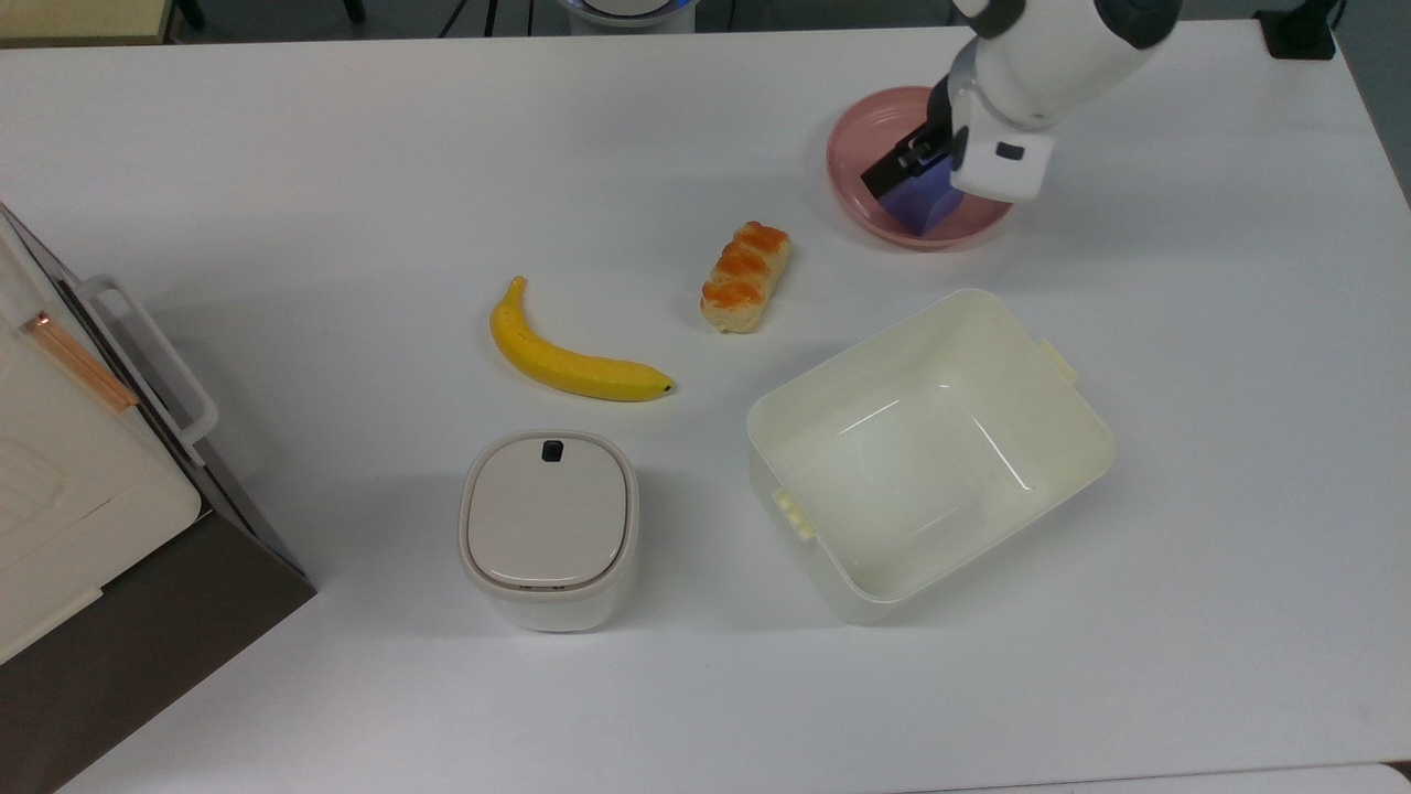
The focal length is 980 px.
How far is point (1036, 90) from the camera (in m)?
0.663
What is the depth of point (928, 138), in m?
0.810
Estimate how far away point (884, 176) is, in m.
0.838
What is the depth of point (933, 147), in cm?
81.3
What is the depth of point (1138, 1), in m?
0.588
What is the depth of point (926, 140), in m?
0.815
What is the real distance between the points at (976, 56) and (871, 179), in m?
0.170
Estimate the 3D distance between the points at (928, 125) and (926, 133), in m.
0.009
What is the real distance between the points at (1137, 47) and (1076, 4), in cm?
4.7
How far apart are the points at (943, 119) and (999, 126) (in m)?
0.072
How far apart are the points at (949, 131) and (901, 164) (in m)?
0.050
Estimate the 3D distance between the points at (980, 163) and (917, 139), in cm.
11.1
